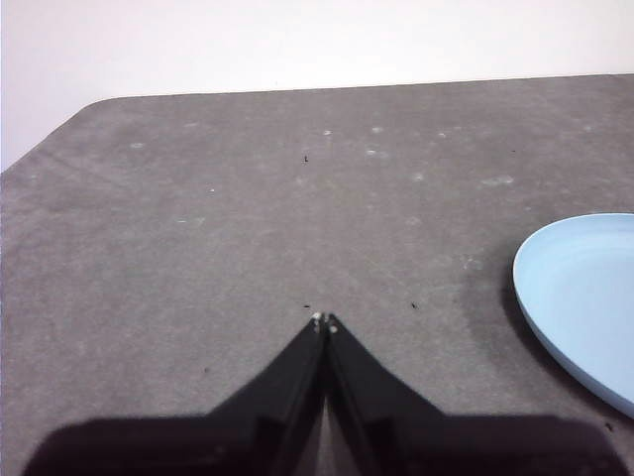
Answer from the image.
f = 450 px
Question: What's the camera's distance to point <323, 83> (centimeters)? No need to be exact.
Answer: ~75 cm

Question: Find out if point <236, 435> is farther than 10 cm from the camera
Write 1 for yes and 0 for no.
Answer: 0

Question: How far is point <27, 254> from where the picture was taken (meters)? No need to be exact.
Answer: ~0.37 m

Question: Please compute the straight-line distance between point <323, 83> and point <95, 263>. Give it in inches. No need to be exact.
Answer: ~20 in

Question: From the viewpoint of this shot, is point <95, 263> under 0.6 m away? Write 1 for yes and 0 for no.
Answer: 1

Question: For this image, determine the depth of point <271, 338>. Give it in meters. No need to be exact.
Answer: ~0.28 m

